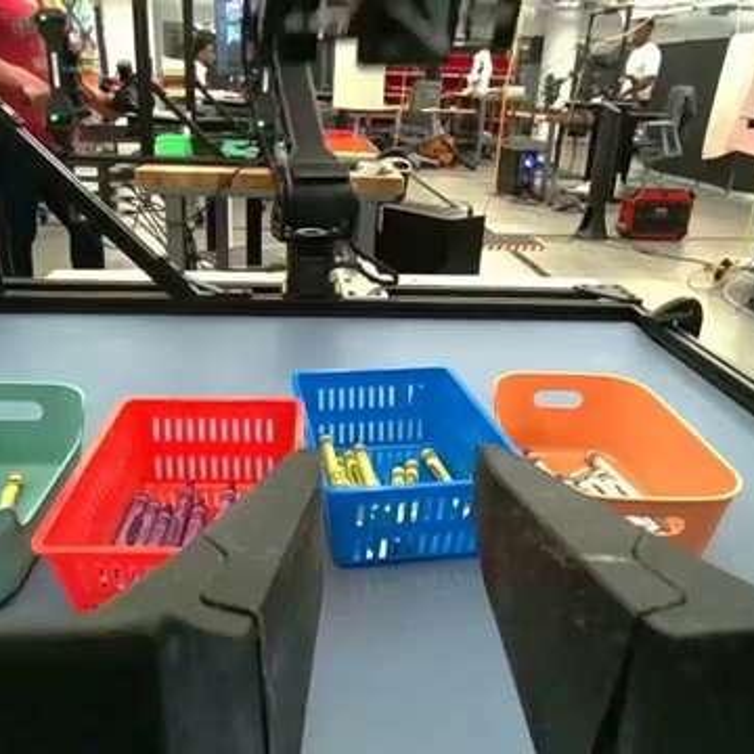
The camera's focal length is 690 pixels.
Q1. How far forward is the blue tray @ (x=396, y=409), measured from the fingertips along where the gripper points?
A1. 34.4 cm

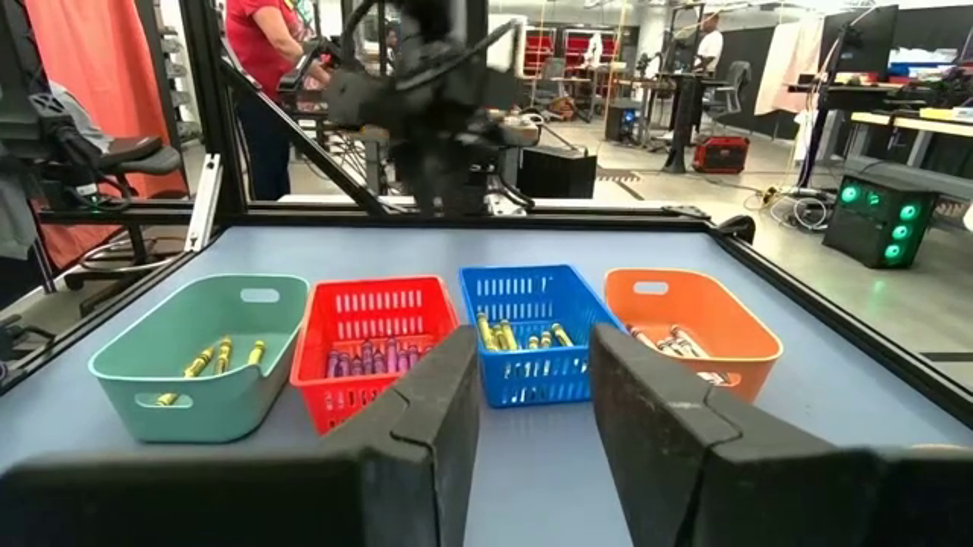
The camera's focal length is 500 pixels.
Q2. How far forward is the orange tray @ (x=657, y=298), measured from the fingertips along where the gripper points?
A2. 34.0 cm

